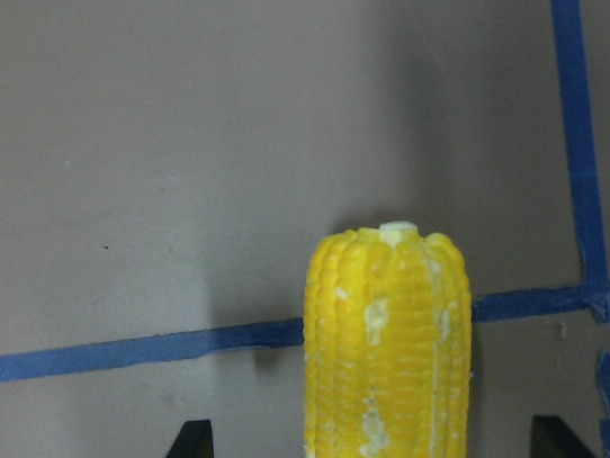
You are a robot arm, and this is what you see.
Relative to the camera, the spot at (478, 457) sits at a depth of 189 mm.
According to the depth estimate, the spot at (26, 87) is 194 mm from the camera.
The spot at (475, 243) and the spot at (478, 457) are 80 mm apart.
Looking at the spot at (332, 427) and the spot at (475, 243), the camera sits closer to the spot at (332, 427).
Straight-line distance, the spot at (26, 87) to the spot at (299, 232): 112 mm.
